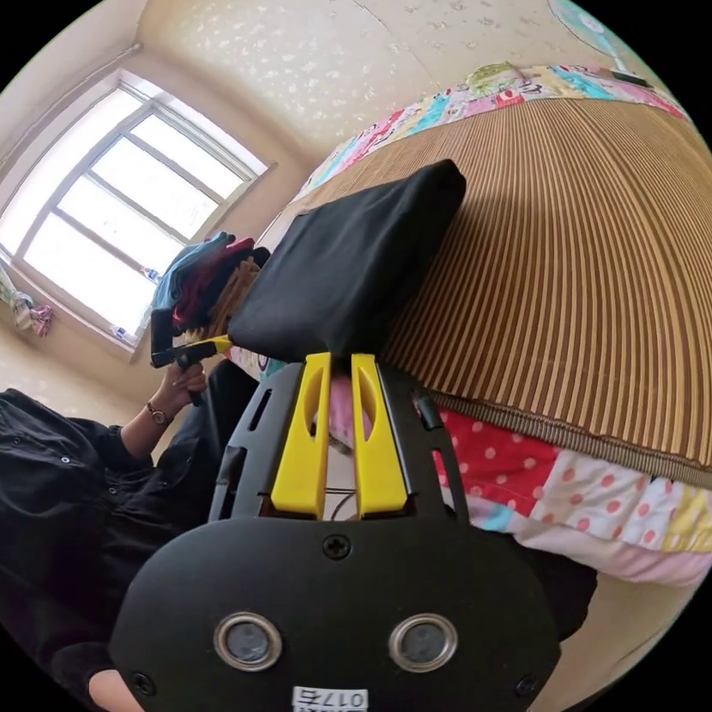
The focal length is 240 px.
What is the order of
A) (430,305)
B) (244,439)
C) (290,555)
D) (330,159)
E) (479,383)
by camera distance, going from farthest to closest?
(330,159), (430,305), (479,383), (244,439), (290,555)

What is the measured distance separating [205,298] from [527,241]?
693 mm

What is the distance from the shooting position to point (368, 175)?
0.576 metres

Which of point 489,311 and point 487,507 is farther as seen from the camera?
point 489,311

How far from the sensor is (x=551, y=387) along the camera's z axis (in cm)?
12.6

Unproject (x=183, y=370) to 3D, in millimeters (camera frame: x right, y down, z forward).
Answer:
(-321, 25, 375)

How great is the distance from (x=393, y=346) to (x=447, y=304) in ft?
0.206

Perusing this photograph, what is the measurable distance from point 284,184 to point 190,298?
156.5cm

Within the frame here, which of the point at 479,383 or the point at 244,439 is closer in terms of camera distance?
the point at 244,439

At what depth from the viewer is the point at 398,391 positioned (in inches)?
3.74

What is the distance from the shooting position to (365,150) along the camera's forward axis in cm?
81.0

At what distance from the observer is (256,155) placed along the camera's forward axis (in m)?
1.386

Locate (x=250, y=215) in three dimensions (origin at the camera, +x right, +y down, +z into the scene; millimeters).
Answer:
(-744, -1027, 1472)

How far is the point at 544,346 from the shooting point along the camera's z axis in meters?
0.139

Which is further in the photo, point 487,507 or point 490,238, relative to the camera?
point 490,238

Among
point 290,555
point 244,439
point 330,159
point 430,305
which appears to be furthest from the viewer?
point 330,159

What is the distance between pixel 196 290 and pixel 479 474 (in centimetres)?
69.1

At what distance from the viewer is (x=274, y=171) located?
1.486 m

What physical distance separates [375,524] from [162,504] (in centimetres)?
39.9

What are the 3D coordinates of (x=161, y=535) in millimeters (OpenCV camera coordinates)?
(-257, 242, 198)

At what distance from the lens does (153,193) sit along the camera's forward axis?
112.6 centimetres

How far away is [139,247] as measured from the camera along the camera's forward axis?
1.151 meters

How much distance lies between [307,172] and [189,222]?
1004 mm
